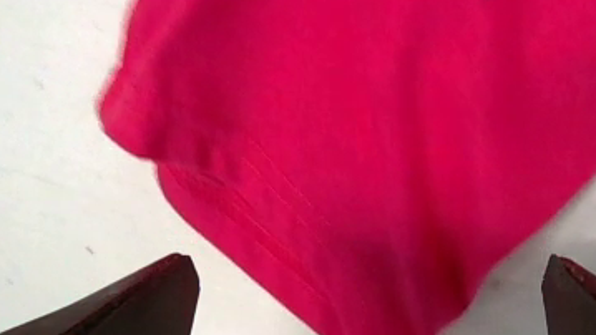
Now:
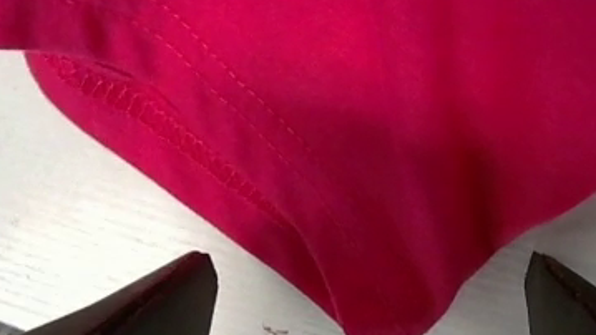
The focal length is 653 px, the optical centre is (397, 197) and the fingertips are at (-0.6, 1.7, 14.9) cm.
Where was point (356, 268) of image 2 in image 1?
[366, 318]
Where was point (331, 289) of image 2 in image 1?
out of view
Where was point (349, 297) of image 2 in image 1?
out of view
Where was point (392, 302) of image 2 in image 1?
out of view
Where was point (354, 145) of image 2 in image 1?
[363, 229]
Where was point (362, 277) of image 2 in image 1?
[370, 325]
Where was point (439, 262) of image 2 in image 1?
[419, 305]
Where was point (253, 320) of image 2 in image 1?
out of view
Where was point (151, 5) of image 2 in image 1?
[240, 136]
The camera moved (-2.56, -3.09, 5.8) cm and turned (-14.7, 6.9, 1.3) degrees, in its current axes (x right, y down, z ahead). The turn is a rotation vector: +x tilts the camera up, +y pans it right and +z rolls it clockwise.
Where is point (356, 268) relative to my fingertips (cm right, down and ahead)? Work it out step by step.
In image 1: (366, 318)
Lens distortion: small
Without the rotation = (366, 318) rotated by (14.7, -6.9, -1.3) degrees = (288, 151)
Disparity in y = 151 − 268 = -117 px
Pixels from centre = 151 − 197 = -46 px
Depth = (focal length × move down − pixels from centre × move ahead) ÷ disparity = (653 × (-3.09) − (-46) × 5.8) ÷ (-117) = (-2017.77 − (-266.8)) ÷ (-117) = -1750.97 ÷ (-117) = 15.0 cm
Right of the camera = (x − centre x) × depth ÷ focal length = (356 − 397) × 15.0 ÷ 653 = -0.9 cm
Down from the camera = (y − centre y) × depth ÷ focal length = (268 − 197) × 15.0 ÷ 653 = 1.6 cm
From the fingertips = (right, down, depth) − fingertips = (-0.9, 1.6, 15.0) − (-0.6, 1.7, 14.9) = (-0.3, -0.1, 0.1) cm
If I closed now, would that point be between the fingertips? yes
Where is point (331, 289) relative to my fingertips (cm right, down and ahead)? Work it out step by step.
In image 1: out of view, so can't triangulate
Depth by eye ≈ 15.4 cm
Right of the camera = (x − centre x) × depth ÷ focal length = (331 − 397) × 15.4 ÷ 653 = -1.6 cm
Down from the camera = (y − centre y) × depth ÷ focal length = (289 − 197) × 15.4 ÷ 653 = 2.2 cm
From the fingertips = (right, down, depth) − fingertips = (-1.6, 2.2, 15.4) − (-0.6, 1.7, 14.9) = (-1.0, 0.5, 0.5) cm
If I closed now, would that point be between the fingertips? yes
